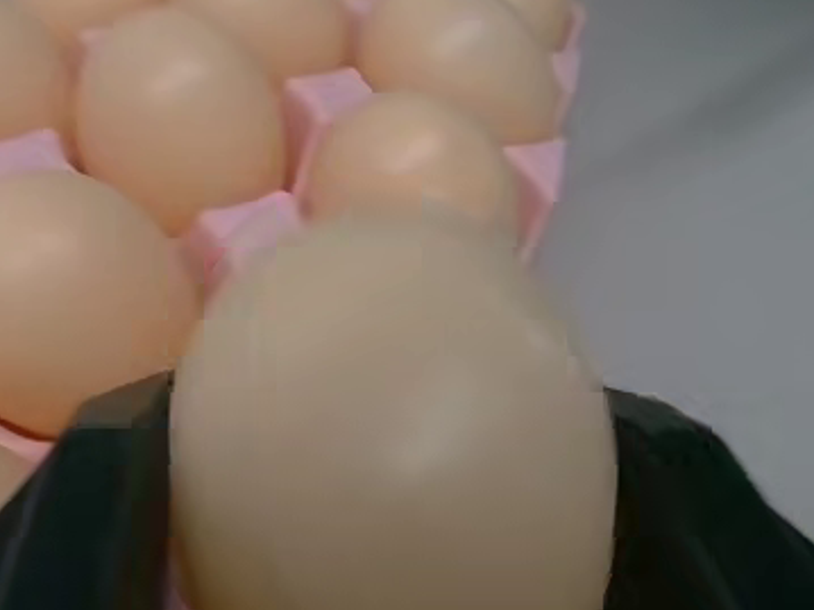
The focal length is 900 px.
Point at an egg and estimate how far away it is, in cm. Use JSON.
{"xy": [391, 479], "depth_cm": 7.1}
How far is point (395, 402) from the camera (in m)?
0.073
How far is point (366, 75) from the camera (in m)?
0.180
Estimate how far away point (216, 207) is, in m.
0.152
